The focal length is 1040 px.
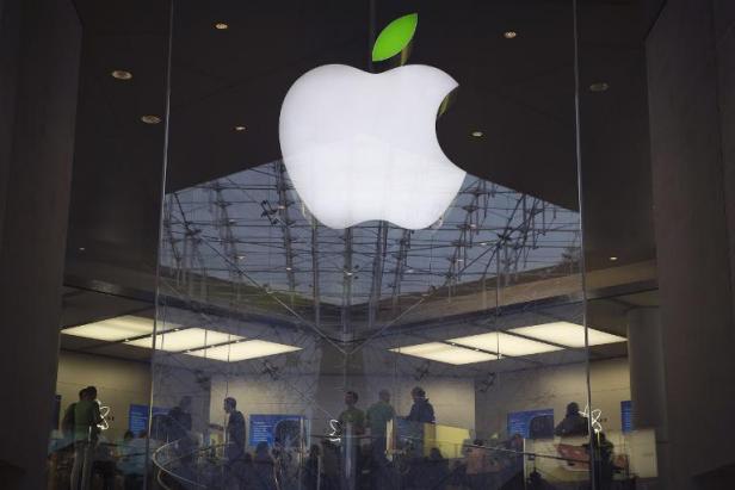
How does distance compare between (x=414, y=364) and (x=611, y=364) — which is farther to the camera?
(x=611, y=364)

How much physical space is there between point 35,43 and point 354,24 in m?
2.83

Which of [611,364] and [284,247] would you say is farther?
[611,364]

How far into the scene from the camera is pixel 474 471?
8.92 metres

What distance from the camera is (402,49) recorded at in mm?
9367

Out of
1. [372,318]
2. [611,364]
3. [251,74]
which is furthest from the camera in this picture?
[611,364]

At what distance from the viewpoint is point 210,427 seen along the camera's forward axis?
8.73m

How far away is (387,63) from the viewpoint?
360 inches

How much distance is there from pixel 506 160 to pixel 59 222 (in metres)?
4.60

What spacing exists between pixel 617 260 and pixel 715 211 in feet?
37.9

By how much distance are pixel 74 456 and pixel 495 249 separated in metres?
5.49

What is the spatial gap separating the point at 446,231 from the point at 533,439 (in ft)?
6.88

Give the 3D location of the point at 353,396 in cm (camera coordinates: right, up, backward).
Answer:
(-11, -126, -865)

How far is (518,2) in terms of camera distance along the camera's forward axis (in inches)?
387

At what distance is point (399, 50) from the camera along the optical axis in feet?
30.6

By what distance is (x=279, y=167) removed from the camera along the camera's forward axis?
9.23m

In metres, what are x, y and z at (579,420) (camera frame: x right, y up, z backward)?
(2.16, -1.79, -10.60)

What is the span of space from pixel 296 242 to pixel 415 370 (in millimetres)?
1503

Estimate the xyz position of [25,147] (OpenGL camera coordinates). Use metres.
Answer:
(-2.82, 0.81, -8.57)

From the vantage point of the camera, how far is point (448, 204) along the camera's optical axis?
9023 mm

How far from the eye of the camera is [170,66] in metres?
10.5

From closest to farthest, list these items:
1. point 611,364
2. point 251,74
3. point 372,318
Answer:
1. point 372,318
2. point 251,74
3. point 611,364
